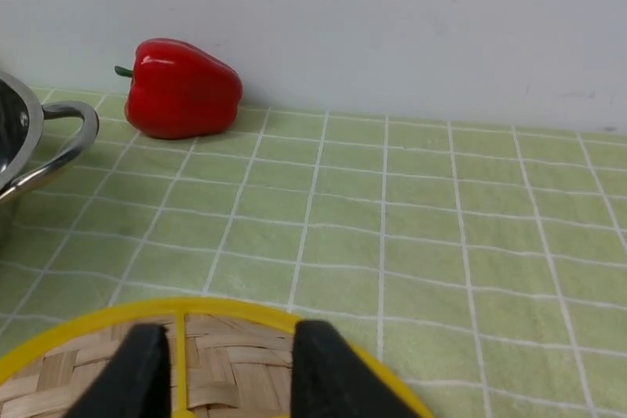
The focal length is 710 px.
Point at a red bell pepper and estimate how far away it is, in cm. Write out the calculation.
Pixel: (184, 95)
Endpoints: (128, 94), (239, 77)
Size in the image = sqrt((239 - 128)**2 + (94 - 77)**2) = 112 px
True size ~ 8.3 cm
Distance from the camera = focal length * true size / size in the image = 710 * 8.3 / 112 = 52.6 cm
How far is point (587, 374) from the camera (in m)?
0.32
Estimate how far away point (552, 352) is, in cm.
33.6
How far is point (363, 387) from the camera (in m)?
0.09
